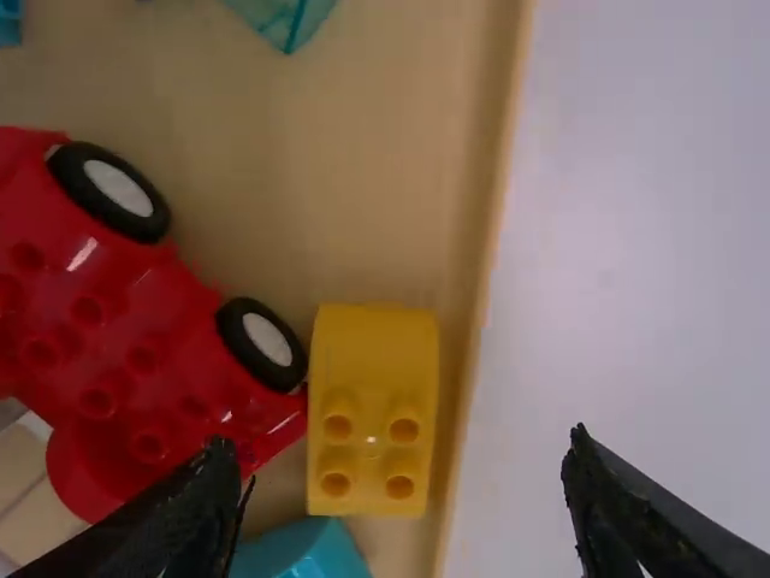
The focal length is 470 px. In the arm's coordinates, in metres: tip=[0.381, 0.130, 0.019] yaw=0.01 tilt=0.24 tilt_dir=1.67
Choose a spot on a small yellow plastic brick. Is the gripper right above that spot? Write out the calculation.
Small yellow plastic brick: pixel (373, 354)
Where the gripper would land: (399, 416)
Error right in the image ≈ -0.006 m
Error up in the image ≈ 0.015 m
Image right, in the arm's axes = (cos(yaw), sin(yaw)) = (cos(0.01), sin(0.01)) = (1.000, 0.010)
Image up, in the arm's axes = (-sin(yaw), cos(yaw)) = (-0.010, 1.000)
Move = error right × image right + error up × image up = -0.006 × (1.000, 0.010) + 0.015 × (-0.010, 1.000) = (-0.006, 0.015) m
New position = tip + move = (0.381, 0.130) + (-0.006, 0.015) = (0.375, 0.145) m
Distance to move = √((-0.006)² + 0.015²) = 0.016 m
Lined up (within 0.02 m)? 0.016 < 0.02, so yes
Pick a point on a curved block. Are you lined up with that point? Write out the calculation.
Curved block: pixel (314, 547)
Where the gripper would land: (399, 416)
Error right in the image ≈ -0.024 m
Error up in the image ≈ -0.044 m
Image right, in the arm's axes = (cos(yaw), sin(yaw)) = (cos(0.01), sin(0.01)) = (1.000, 0.010)
Image up, in the arm's axes = (-sin(yaw), cos(yaw)) = (-0.010, 1.000)
Move = error right × image right + error up × image up = -0.024 × (1.000, 0.010) + (-0.044) × (-0.010, 1.000) = (-0.024, -0.044) m
New position = tip + move = (0.381, 0.130) + (-0.024, -0.044) = (0.357, 0.086) m
Distance to move = √((-0.024)² + (-0.044)²) = 0.050 m
Lined up (within 0.02 m)? 0.050 ≥ 0.02, so no
